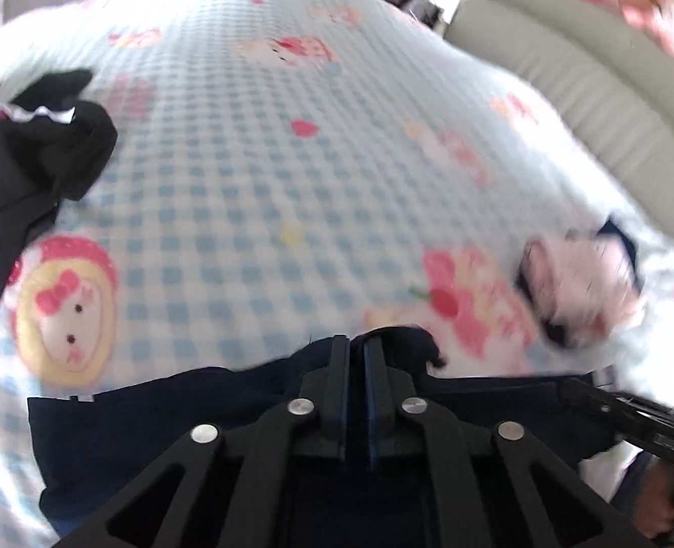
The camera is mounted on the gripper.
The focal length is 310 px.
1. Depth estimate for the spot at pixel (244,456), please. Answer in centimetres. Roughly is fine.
6 centimetres
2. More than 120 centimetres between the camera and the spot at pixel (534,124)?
no
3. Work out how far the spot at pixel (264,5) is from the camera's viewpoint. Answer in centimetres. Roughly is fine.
55 centimetres
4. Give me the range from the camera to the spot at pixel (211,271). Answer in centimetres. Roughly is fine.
21 centimetres
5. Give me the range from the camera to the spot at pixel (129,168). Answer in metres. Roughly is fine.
0.24 metres
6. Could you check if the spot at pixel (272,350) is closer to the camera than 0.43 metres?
yes
